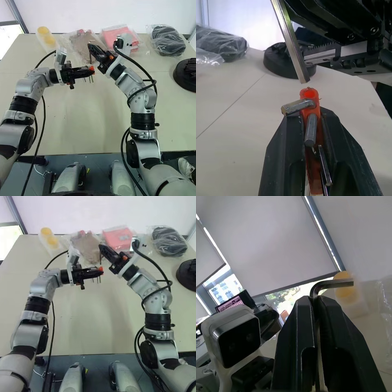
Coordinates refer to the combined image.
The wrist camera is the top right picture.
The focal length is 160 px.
Q1. Of point (235,94) and point (315,51), which one is farther from the camera?
A1. point (235,94)

Q2. How far is point (325,136) from me, looking through this camera? (in mm) Digits only.
A2. 70

Q3. From this vantage point, how far off is point (303,127)? (in mm) Digits only.
A3. 79

Q4. Can you tell how far point (285,135) is from the camera? (in mm) Digits only.
A4. 65

Q5. What's the distance from my viewpoint to point (226,45)? (in mm) Digits only.
A5. 465

Q6. what's the real distance point (285,135) to point (315,51)
(in mm) Digits only.
A6. 83

Q7. Please report the distance between the lens and point (329,187). (in mm) Digits only.
A7. 65

